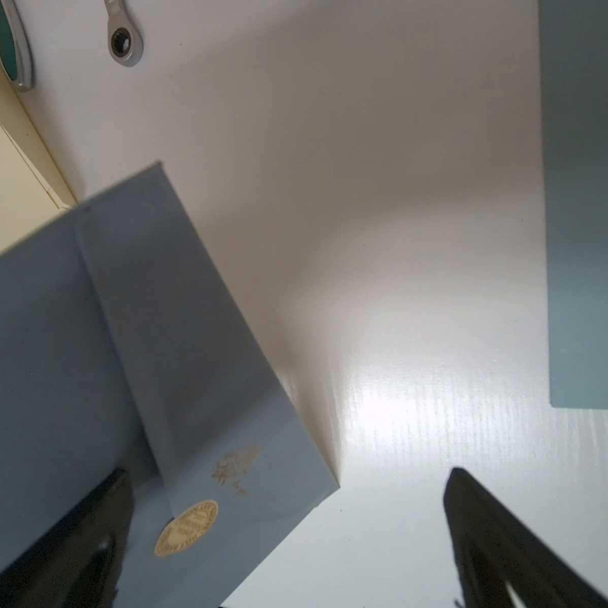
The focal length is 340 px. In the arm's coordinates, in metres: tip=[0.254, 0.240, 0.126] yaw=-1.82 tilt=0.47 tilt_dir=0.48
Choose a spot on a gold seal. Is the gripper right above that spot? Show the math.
Gold seal: at (186, 528)
Where the gripper would land: (349, 363)
Error right in the picture ≈ -0.041 m
Error up in the picture ≈ -0.029 m
Picture right, in the arm's axes = (cos(yaw), sin(yaw)) = (cos(-1.82), sin(-1.82)) = (-0.247, -0.969)
Picture up, in the arm's axes = (-sin(yaw), cos(yaw)) = (0.969, -0.247)
Move = error right * picture right + error up * picture up = -0.041 * (-0.247, -0.969) + (-0.029) * (0.969, -0.247) = (-0.018, 0.047) m
New position = tip + move = (0.254, 0.240) + (-0.018, 0.047) = (0.236, 0.287) m
Distance to move = sqrt((-0.018)^2 + 0.047^2) = 0.050 m
Lined up (within 0.02 m)? 0.050 >= 0.02, so no
